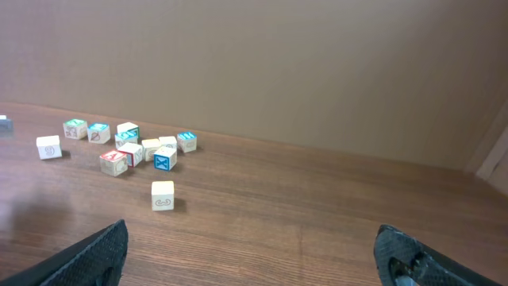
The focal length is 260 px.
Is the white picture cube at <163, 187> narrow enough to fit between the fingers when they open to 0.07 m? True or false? True
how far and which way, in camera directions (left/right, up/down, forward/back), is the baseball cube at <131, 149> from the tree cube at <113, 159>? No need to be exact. 0.01 m to the right, then 0.01 m up, then 0.03 m forward
